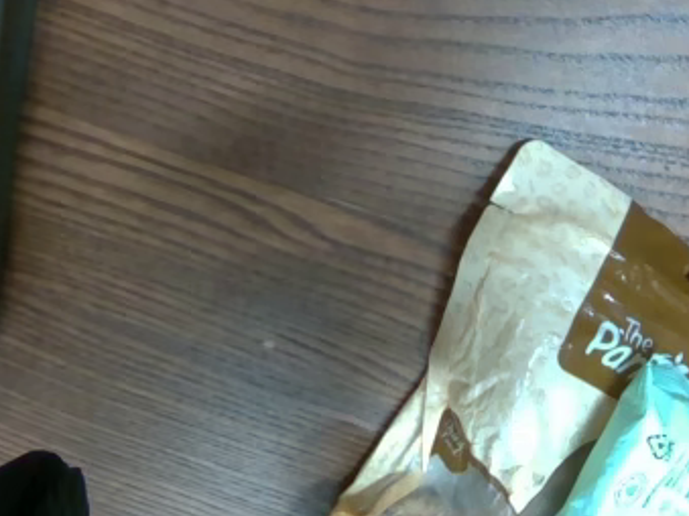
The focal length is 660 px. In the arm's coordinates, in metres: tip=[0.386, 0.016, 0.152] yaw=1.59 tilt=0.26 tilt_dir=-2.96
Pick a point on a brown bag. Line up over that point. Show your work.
Brown bag: pixel (590, 330)
Going straight down, the gripper lands at: (404, 265)
Offset right in the picture ≈ 0.063 m
Offset up in the picture ≈ -0.015 m
Picture right, in the arm's axes = (cos(yaw), sin(yaw)) = (cos(1.59), sin(1.59)) = (-0.019, 1.000)
Picture up, in the arm's axes = (-sin(yaw), cos(yaw)) = (-1.000, -0.019)
Move = offset right * picture right + offset up * picture up = 0.063 * (-0.019, 1.000) + (-0.015) * (-1.000, -0.019) = (0.014, 0.063) m
New position = tip + move = (0.386, 0.016) + (0.014, 0.063) = (0.400, 0.079) m
Distance to move = sqrt(0.014^2 + 0.063^2) = 0.065 m
Lined up before moving (within 0.02 m)? 0.065 >= 0.02, so no
